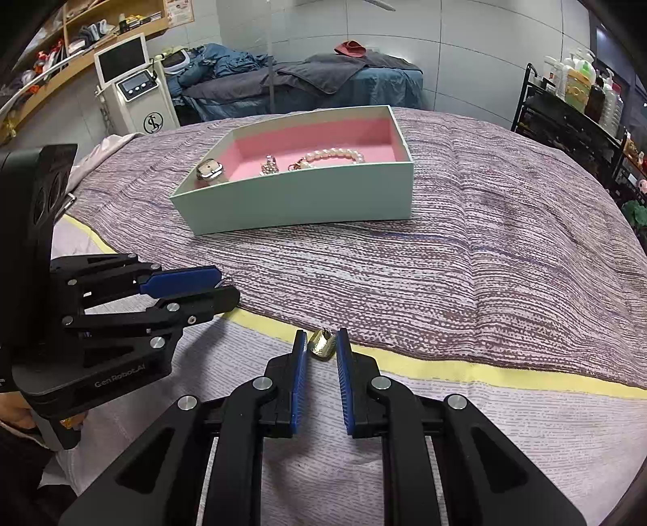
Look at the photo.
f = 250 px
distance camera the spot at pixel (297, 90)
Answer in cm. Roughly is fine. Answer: 70 cm
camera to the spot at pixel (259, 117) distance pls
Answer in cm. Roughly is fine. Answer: 43 cm
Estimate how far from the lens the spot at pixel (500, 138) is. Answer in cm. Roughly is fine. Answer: 25 cm
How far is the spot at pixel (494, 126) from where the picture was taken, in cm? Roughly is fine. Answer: 28 cm
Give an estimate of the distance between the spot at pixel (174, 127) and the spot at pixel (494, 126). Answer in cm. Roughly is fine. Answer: 163 cm
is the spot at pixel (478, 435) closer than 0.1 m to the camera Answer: yes
